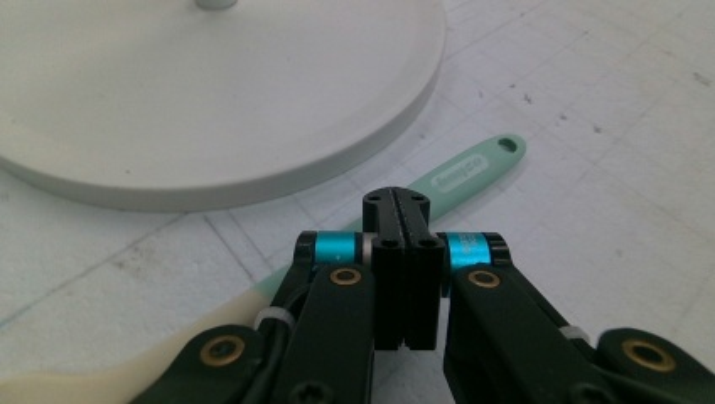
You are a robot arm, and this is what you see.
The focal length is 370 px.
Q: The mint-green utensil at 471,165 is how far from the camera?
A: The depth is 13cm.
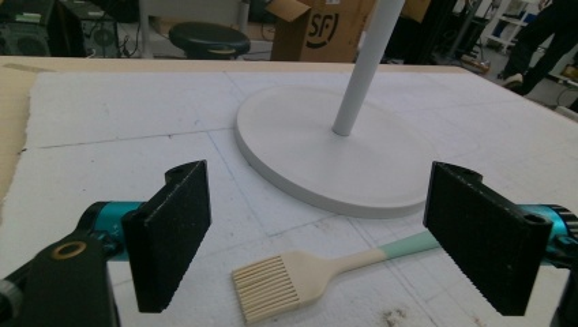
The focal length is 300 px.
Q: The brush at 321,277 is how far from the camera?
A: The depth is 17cm.
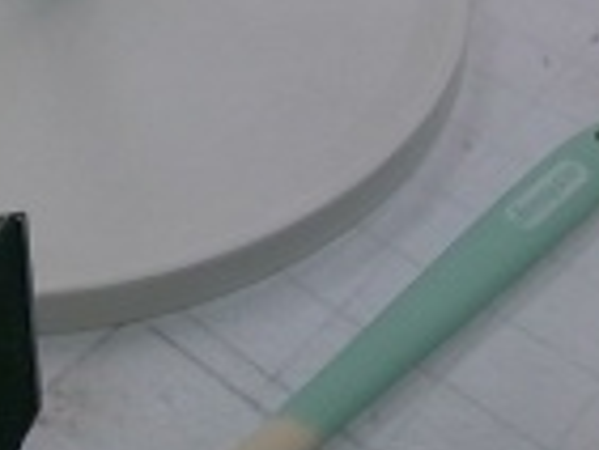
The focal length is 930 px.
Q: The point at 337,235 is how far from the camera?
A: The depth is 19cm.
